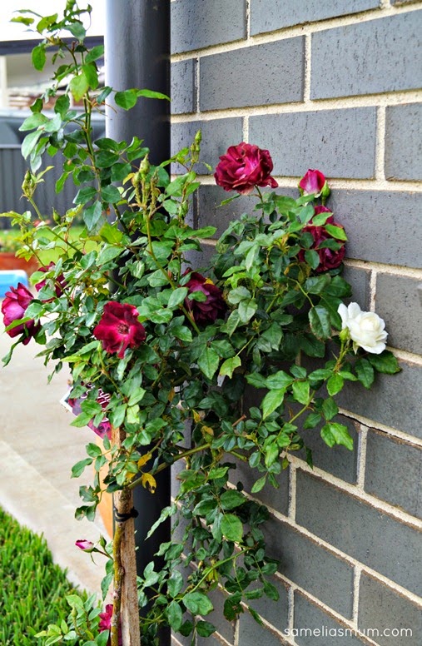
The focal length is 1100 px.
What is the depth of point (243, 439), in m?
1.273
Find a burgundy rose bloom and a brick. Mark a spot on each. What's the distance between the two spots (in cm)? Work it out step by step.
Burgundy rose bloom: pixel (245, 169), depth ≈ 123.1 cm
Brick: pixel (319, 141), depth ≈ 126.5 cm
Offset in the image plane ≈ 9.4 cm
Depth offset = 126.5 − 123.1 = 3.4 cm
Distance = √(offset in the image plane² + depth offset²) = √(9.4² + 3.4²) = 10.0 cm
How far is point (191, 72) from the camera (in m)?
1.458
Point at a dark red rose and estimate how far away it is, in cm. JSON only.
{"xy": [321, 237], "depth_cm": 122.0}
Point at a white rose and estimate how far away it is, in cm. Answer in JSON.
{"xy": [364, 328], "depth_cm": 117.9}
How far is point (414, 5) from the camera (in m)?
1.134
